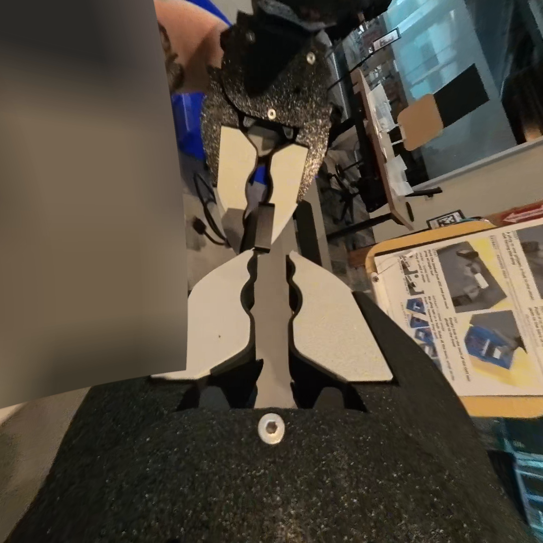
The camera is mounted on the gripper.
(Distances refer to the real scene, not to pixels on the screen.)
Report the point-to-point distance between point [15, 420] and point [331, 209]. Straight-line distance, point [15, 420] to point [331, 209]: 279.7 cm.
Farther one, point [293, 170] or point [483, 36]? From the camera's viewpoint, the farther of point [293, 170] and point [483, 36] is point [483, 36].
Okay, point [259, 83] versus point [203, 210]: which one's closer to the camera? Of point [203, 210] and point [259, 83], the one nearer the lens is point [259, 83].
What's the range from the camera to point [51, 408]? Judging by eye, point [51, 408] is 20.3 cm from the camera.
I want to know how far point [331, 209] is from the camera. The distance from the camera to point [331, 209] is 268.5 cm.
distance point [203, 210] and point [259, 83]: The straight-line distance between point [203, 210] and point [259, 83] is 25.5 cm.
